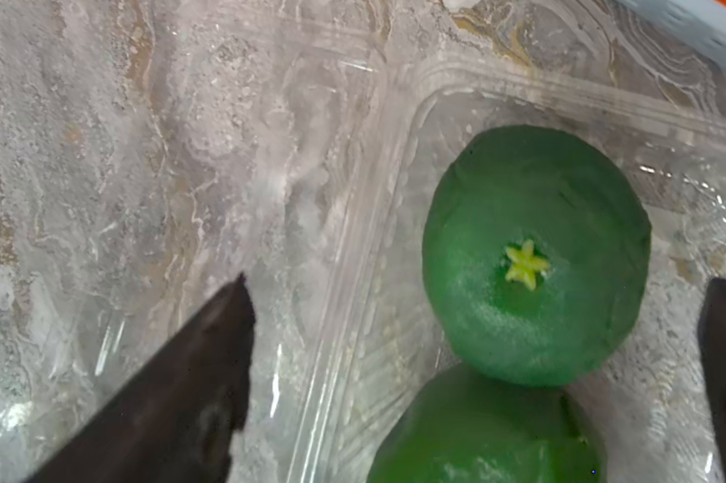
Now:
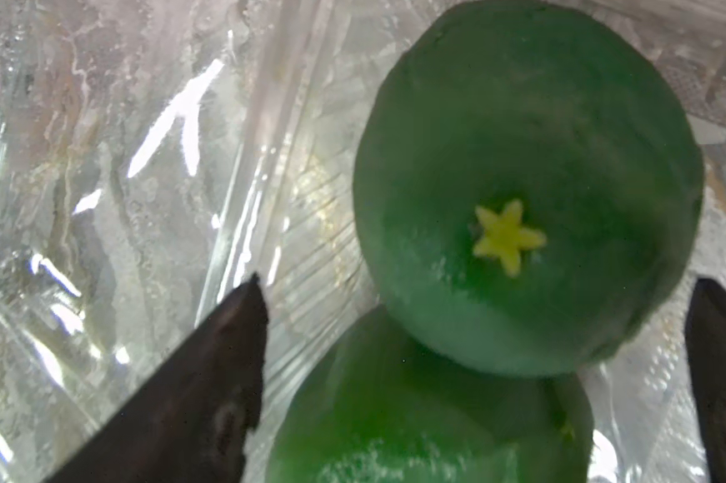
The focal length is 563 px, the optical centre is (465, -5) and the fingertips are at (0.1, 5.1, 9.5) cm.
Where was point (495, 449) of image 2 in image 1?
[530, 444]
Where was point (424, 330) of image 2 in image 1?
[477, 343]
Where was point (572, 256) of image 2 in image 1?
[565, 277]
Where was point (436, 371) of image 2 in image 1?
[486, 388]
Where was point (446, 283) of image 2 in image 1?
[489, 305]
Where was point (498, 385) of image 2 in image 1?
[530, 399]
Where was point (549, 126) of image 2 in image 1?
[545, 192]
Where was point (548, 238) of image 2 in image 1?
[552, 262]
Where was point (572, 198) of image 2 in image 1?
[564, 236]
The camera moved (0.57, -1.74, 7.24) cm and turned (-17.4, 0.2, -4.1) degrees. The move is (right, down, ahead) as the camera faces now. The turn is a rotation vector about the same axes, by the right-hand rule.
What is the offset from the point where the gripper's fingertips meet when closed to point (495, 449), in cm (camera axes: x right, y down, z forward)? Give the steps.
Same point in image 1: (530, 444)
Lens distortion: small
Without the rotation = (530, 444) rotated by (17.4, -0.2, 4.1) degrees = (496, 216)
Disparity in y = 216 - 449 = -233 px
Pixels from centre = 216 - (-5) = 221 px
Depth = (focal length · move down - pixels from centre · move ahead) / disparity = (563 · (-1.74) - 221 · 7.24) / (-233) = (-979.62 - 1600.04) / (-233) = -2579.66 / (-233) = 11.1 cm
Right of the camera ≈ 0.6 cm
Down from the camera ≈ 8.4 cm
From the fingertips = (right, down, depth) - fingertips = (0.6, 8.4, 11.1) - (0.1, 5.1, 9.5) = (0.5, 3.3, 1.6) cm
Between the fingers? no
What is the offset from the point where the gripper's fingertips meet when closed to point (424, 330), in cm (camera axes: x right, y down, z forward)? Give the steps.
Same point in image 1: (477, 343)
Lens distortion: small
Without the rotation = (477, 343) rotated by (17.4, -0.2, 4.1) degrees = (457, 139)
Disparity in y = 139 - 330 = -191 px
Pixels from centre = 139 - (-5) = 144 px
Depth = (focal length · move down - pixels from centre · move ahead) / disparity = (563 · (-1.74) - 144 · 7.24) / (-191) = (-979.62 - 1042.56) / (-191) = -2022.18 / (-191) = 10.6 cm
Right of the camera ≈ -0.8 cm
Down from the camera ≈ 5.9 cm
From the fingertips = (right, down, depth) - fingertips = (-0.8, 5.9, 10.6) - (0.1, 5.1, 9.5) = (-0.9, 0.8, 1.1) cm
Between the fingers? maybe
